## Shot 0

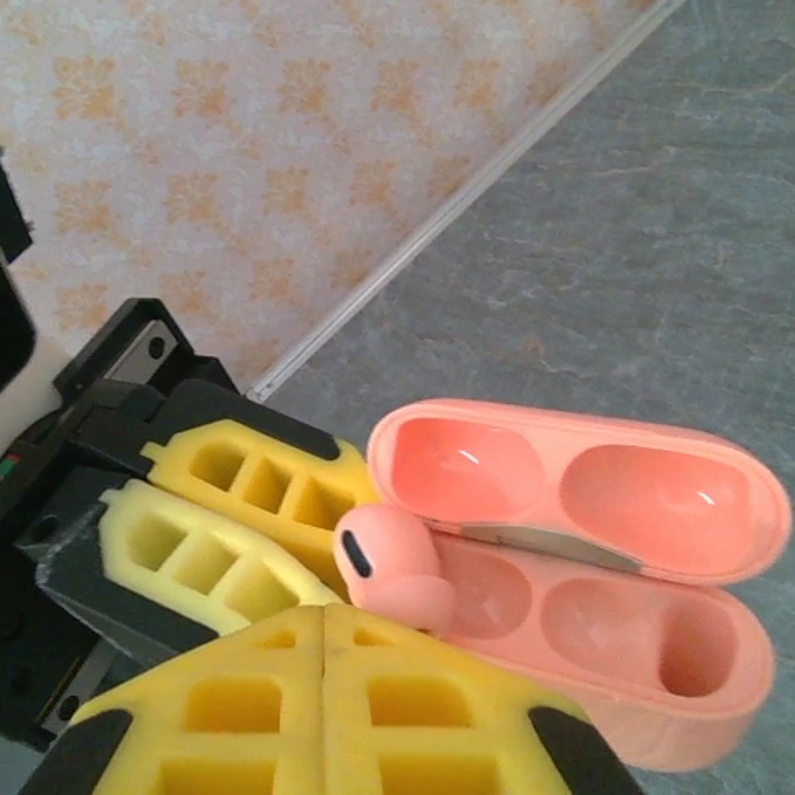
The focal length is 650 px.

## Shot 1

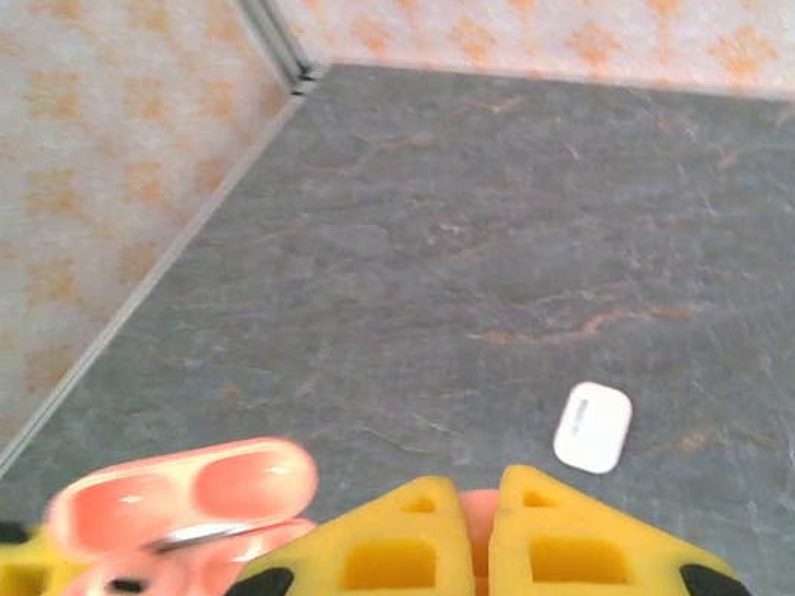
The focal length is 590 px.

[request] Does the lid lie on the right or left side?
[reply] left
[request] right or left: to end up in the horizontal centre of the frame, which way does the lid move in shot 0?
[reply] left
